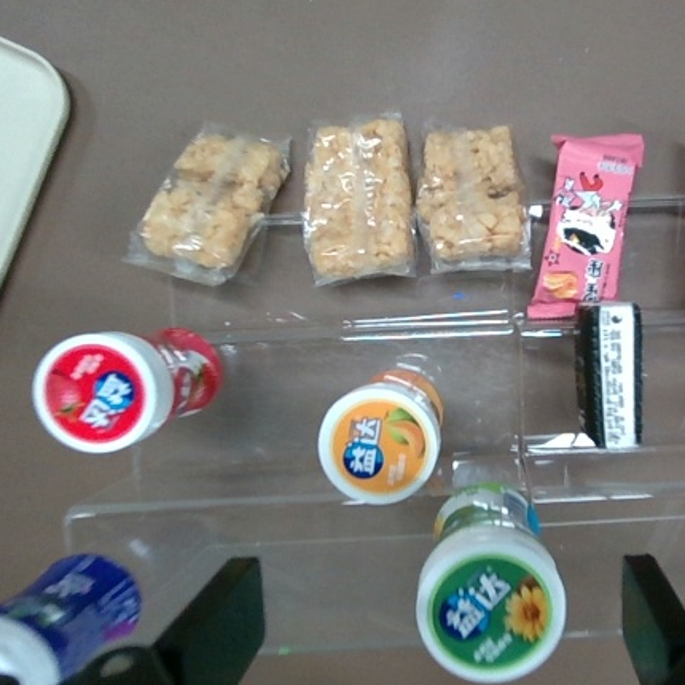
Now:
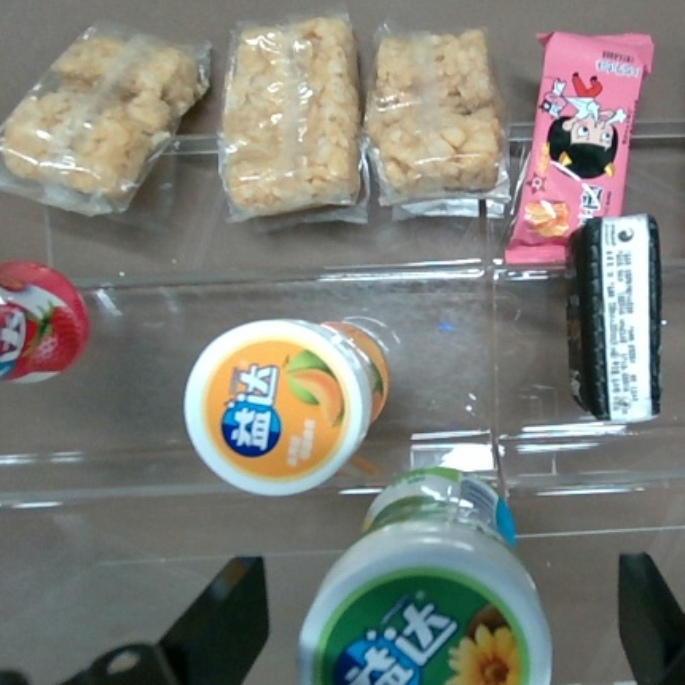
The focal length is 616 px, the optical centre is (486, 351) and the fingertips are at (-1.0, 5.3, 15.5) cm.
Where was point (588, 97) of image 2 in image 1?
[592, 191]
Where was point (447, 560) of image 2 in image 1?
[503, 550]
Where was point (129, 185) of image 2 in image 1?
[236, 257]
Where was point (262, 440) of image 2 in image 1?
[370, 468]
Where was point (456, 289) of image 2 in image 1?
[492, 343]
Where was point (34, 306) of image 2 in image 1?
[192, 366]
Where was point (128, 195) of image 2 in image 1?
[235, 265]
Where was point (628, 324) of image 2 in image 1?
[618, 381]
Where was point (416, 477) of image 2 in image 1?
[472, 491]
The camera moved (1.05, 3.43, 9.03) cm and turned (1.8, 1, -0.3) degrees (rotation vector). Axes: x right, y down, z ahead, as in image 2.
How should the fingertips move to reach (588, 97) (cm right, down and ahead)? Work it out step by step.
Same point in image 1: (592, 191)
Lens distortion: small
Without the rotation = (592, 191) rotated by (-1.8, -1, 0.3) degrees = (581, 212)
Disparity in y = 212 - 97 = 115 px
Pixels from centre = 212 - 351 = -139 px
Depth = (focal length * move down - pixels from centre * move ahead) / disparity = (616 * 3.43 - (-139) * 9.03) / 115 = (2112.88 - (-1255.17)) / 115 = 3368.05 / 115 = 29.3 cm
Right of the camera = (x - centre x) * depth / focal length = (588 - 486) * 29.3 / 616 = 4.9 cm
Down from the camera = (y - centre y) * depth / focal length = (97 - 351) * 29.3 / 616 = -12.1 cm
Offset = (right, down, depth) - fingertips = (4.9, -12.1, 29.3) - (-1.0, 5.3, 15.5) = (5.9, -17.4, 13.8) cm
Would the fingertips close on that exact spot? no
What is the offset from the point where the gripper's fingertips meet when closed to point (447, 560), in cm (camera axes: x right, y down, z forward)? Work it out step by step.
Same point in image 1: (503, 550)
Lens distortion: small
Without the rotation = (503, 550) rotated by (-1.8, -1, 0.3) degrees = (491, 572)
Disparity in x = 491 - 447 = 44 px
Pixels from centre = 491 - 486 = 5 px
Depth = (focal length * move right - pixels from centre * move ahead) / disparity = (616 * 1.05 - 5 * 9.03) / 44 = (646.8 - 45.15) / 44 = 601.65 / 44 = 13.7 cm
Right of the camera = (x - centre x) * depth / focal length = (447 - 486) * 13.7 / 616 = -0.9 cm
Down from the camera = (y - centre y) * depth / focal length = (560 - 351) * 13.7 / 616 = 4.6 cm
Offset = (right, down, depth) - fingertips = (-0.9, 4.6, 13.7) - (-1.0, 5.3, 15.5) = (0.1, -0.7, -1.8) cm
Would the fingertips close on that exact spot? yes
